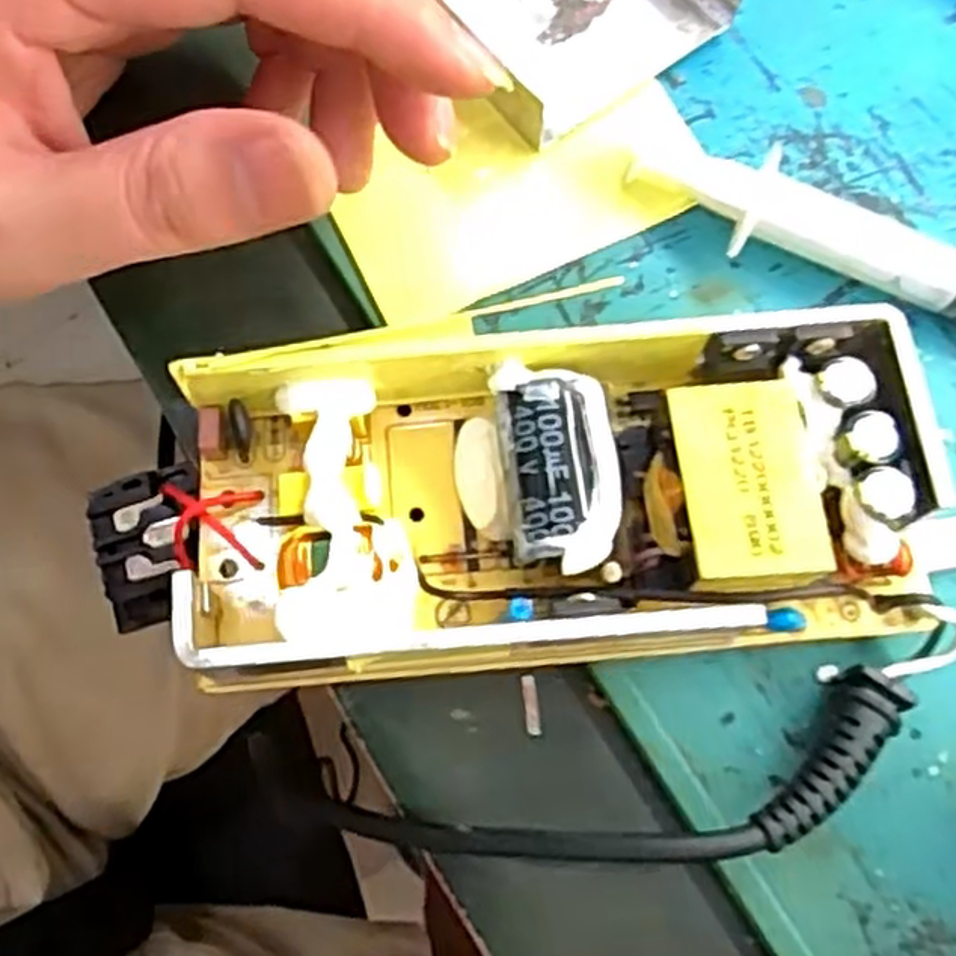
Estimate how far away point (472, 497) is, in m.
0.168
